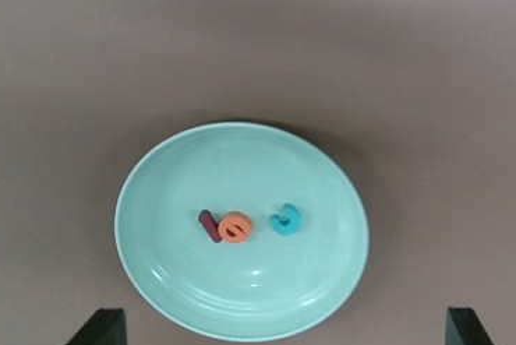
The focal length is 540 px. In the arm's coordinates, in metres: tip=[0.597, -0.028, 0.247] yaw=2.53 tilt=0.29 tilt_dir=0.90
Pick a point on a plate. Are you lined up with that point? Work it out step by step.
Plate: at (250, 298)
Spot straight below the gripper: (312, 72)
Error right in the image ~ -0.059 m
Error up in the image ~ -0.195 m
Image right, in the arm's axes = (cos(yaw), sin(yaw)) = (cos(2.53), sin(2.53)) = (-0.819, 0.574)
Image up, in the arm's axes = (-sin(yaw), cos(yaw)) = (-0.574, -0.819)
Move = error right * image right + error up * image up = -0.059 * (-0.819, 0.574) + (-0.195) * (-0.574, -0.819) = (0.160, 0.126) m
New position = tip + move = (0.597, -0.028) + (0.160, 0.126) = (0.757, 0.098) m
Distance to move = sqrt(0.160**2 + 0.126**2) = 0.204 m
Lined up (within 0.02 m)? 0.204 >= 0.02, so no
